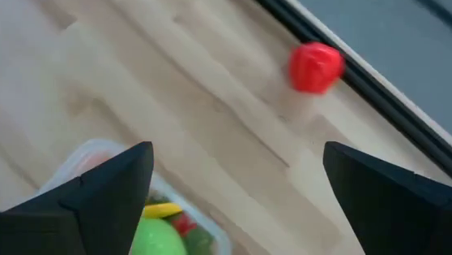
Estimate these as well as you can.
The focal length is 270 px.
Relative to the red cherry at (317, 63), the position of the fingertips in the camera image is lower.
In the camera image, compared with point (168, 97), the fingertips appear lower.
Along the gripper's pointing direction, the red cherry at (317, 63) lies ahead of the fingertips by 190 mm.
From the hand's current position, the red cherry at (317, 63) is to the right.
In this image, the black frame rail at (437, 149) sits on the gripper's right.
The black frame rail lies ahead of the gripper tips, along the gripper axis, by 175 mm.
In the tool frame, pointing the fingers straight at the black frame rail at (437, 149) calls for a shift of 242 mm right and 98 mm down.
